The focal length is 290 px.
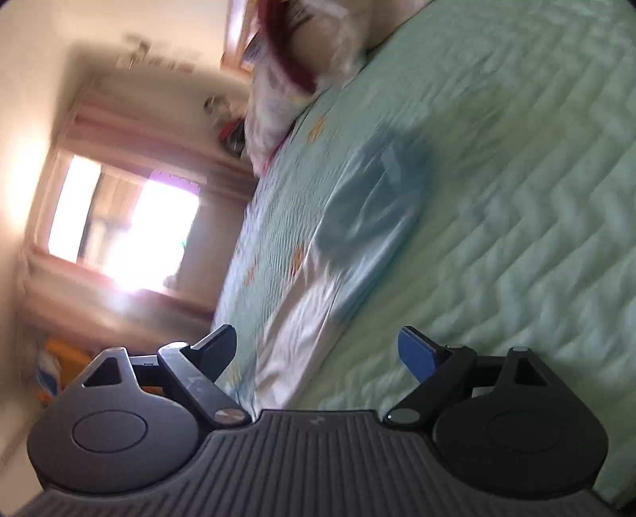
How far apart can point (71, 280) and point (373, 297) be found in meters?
2.81

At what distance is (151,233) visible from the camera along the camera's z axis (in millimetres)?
2546

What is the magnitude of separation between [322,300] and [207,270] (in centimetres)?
231.3

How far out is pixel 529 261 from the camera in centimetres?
11.5

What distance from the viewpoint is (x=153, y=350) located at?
7.118ft

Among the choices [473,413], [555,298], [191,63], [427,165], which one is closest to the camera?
[473,413]

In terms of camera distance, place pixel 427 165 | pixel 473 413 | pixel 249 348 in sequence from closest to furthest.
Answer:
pixel 473 413, pixel 427 165, pixel 249 348

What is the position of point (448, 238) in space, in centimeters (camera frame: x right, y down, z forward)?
(8.1, -1.4, 17.4)

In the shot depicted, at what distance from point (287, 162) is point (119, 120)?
2102 mm

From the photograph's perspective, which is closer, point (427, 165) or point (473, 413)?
point (473, 413)

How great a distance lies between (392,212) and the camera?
8.90 inches

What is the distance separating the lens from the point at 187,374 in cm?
7.1

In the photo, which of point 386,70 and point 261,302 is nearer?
point 386,70

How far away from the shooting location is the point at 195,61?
5.273ft

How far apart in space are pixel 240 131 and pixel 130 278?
1.54m

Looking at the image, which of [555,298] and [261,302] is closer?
[555,298]

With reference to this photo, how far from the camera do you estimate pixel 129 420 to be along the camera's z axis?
46 mm

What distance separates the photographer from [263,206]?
1100 mm

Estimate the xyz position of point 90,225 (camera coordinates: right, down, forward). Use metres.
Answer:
(-2.501, -0.382, 2.517)

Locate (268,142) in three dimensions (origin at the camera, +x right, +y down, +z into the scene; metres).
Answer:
(-0.209, -0.491, 1.152)

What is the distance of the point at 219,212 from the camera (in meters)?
2.41

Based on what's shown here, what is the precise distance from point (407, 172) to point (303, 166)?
1.535 ft

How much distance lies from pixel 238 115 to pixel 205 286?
145.2 centimetres
